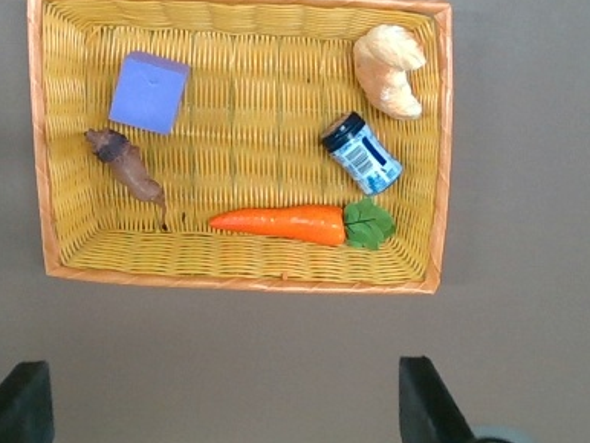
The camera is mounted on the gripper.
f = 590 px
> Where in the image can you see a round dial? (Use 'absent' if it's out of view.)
absent
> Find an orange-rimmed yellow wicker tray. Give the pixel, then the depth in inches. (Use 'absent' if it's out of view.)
(240,0), 21.0 inches
